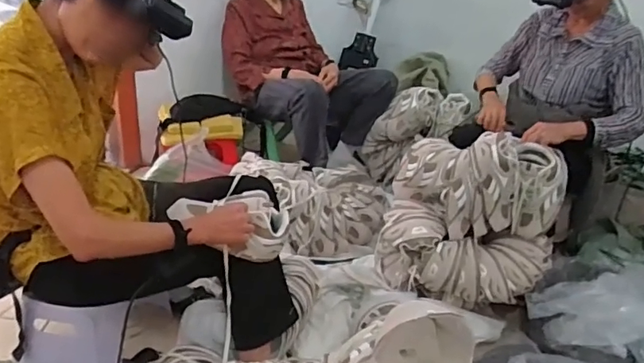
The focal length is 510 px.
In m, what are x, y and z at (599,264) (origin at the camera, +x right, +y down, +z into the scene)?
(0.740, 0.221, 1.353)

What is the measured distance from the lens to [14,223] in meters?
0.869

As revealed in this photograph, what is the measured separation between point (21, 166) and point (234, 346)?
549mm

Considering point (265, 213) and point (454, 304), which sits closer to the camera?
point (265, 213)

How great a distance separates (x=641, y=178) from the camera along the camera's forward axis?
61.49 inches

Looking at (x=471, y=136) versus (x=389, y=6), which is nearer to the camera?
(x=471, y=136)

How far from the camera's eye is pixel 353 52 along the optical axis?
2450 mm

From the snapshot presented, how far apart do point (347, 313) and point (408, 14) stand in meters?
1.505

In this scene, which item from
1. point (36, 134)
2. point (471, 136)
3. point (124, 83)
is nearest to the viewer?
point (36, 134)

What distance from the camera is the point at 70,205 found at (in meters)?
0.788

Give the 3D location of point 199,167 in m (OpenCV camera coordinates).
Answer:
(-0.441, -0.050, 1.836)

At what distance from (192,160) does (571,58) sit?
1.248m

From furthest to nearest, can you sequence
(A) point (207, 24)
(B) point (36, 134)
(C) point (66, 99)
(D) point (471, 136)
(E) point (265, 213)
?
(A) point (207, 24) > (D) point (471, 136) > (E) point (265, 213) > (C) point (66, 99) > (B) point (36, 134)

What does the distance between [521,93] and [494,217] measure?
46.7 cm

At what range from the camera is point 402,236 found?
1273 mm

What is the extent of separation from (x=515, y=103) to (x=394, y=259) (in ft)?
2.002

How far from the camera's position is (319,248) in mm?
1515

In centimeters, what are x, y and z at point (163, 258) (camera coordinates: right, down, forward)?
(-27.8, 13.4, 89.0)

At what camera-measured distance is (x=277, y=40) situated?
1958 millimetres

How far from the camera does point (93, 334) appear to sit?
1002mm

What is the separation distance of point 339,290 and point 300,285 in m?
0.168

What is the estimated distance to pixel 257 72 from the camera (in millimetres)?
1871

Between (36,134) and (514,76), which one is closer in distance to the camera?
(36,134)
